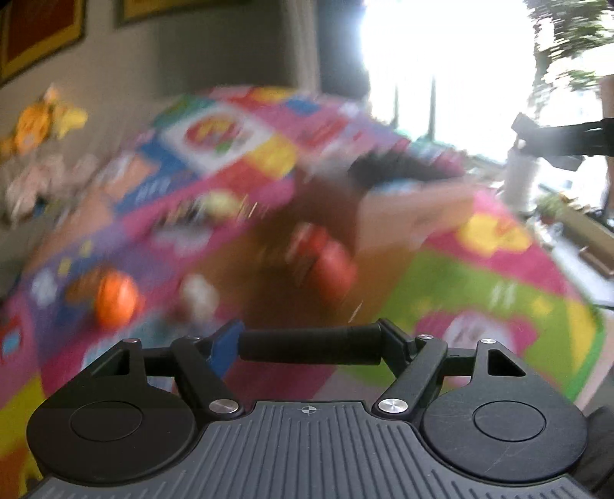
Is it the spot at (472, 38) or the spot at (162, 270) that's closer to the camera? Going with the spot at (162, 270).
Could you estimate how far the spot at (314, 28) is from the camera? Report lengths in cm. 95.0 centimeters or so.
Looking from the camera, how much further away is the spot at (279, 54) than the spot at (190, 296)? Report lengths in cm. Roughly 80.0 centimeters farther from the camera.
Is the separation between the spot at (541, 340) and the camera under 40 centimeters? Write 1 for yes and 0 for no. 1
From the spot at (190, 296), how far is the spot at (314, 28)? Report lengths in cm. About 123.2 centimeters apart.
How far is the spot at (162, 270) to the spot at (472, 38)? Report lengths in cm. Roughly 307.1 centimeters in a straight line.
Find the distance between the spot at (541, 340) and the spot at (279, 54). Report lengths in cm. Close to 130.5 centimeters.
